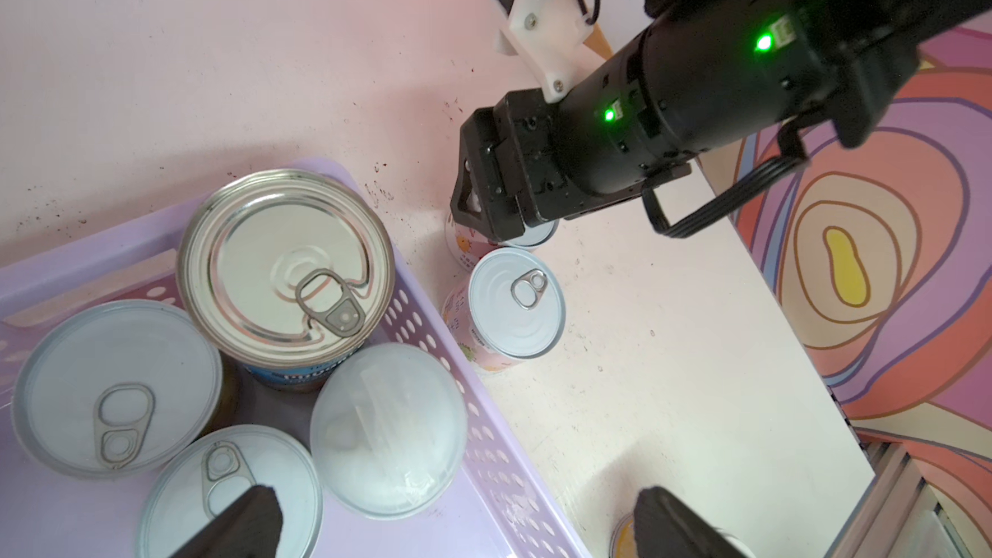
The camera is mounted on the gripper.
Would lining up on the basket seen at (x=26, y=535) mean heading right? No.
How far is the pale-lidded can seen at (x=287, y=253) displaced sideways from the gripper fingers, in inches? 2.9 in left.
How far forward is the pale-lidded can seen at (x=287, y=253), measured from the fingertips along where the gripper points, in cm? Roughly 9.2 cm.
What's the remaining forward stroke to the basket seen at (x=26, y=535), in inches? The basket seen at (x=26, y=535) is 2.1 in ahead.
